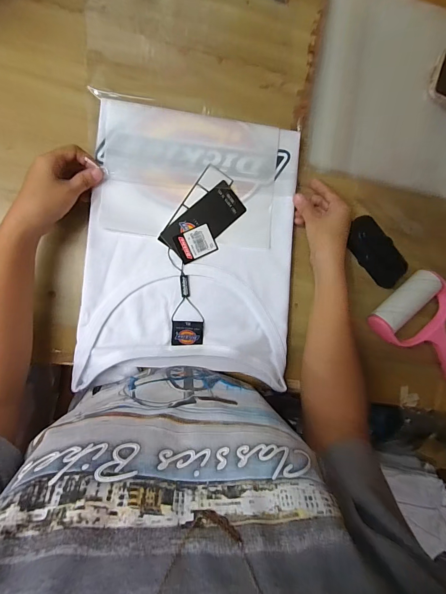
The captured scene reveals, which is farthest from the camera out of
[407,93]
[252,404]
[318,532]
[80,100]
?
[407,93]

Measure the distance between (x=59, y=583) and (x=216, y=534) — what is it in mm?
85

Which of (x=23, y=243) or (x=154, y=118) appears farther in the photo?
(x=154, y=118)

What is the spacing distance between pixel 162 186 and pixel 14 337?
0.781 ft

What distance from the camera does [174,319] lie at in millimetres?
401

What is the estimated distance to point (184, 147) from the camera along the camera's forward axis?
399mm

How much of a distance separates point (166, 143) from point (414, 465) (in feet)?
2.783

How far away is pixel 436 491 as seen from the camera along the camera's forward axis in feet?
2.365

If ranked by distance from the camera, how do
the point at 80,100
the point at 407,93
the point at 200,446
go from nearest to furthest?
the point at 200,446 → the point at 80,100 → the point at 407,93

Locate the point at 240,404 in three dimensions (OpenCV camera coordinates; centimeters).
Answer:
(1.6, 10.1, 29.8)

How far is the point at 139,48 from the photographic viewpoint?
405 millimetres

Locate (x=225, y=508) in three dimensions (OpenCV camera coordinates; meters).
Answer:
(0.001, 0.137, 0.206)

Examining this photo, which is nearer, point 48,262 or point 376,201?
point 48,262

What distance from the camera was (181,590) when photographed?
16.4 cm

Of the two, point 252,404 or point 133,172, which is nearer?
point 252,404

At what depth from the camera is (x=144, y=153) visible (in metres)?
0.391

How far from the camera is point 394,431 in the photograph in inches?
30.88

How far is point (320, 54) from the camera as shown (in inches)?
17.81

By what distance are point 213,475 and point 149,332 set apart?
21.0cm

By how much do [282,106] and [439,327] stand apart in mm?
381

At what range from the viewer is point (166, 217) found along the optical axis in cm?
39.6

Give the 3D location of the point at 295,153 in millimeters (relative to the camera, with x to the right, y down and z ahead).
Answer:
(96, -191, 423)

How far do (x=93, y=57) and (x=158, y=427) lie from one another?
0.437 metres
